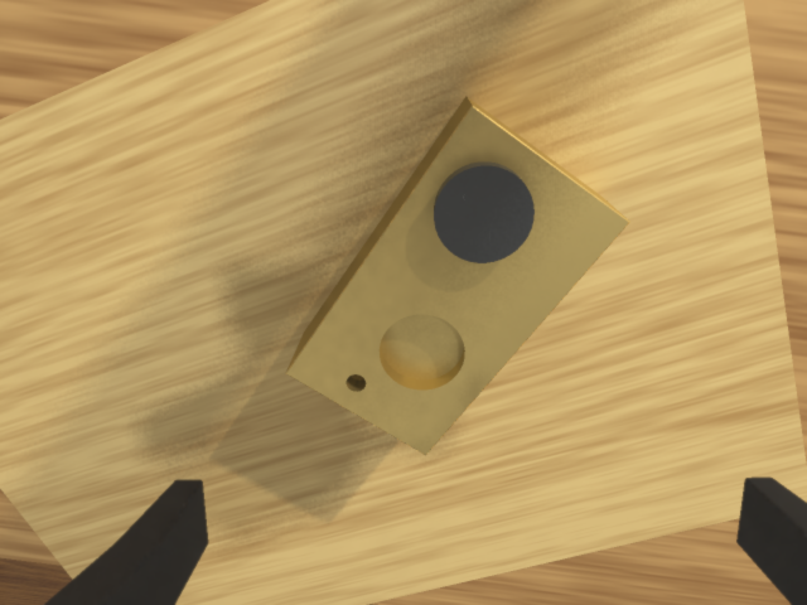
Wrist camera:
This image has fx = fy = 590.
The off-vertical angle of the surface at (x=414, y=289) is 90 degrees.
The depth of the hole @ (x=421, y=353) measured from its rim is 8 millimetres.
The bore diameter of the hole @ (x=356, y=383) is 9 millimetres.
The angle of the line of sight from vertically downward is 24 degrees.
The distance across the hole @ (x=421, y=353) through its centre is 36 millimetres.
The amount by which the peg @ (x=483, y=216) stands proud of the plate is 8 millimetres.
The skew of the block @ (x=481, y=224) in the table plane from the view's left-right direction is 56 degrees.
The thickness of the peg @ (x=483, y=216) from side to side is 36 millimetres.
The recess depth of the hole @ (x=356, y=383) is 9 millimetres.
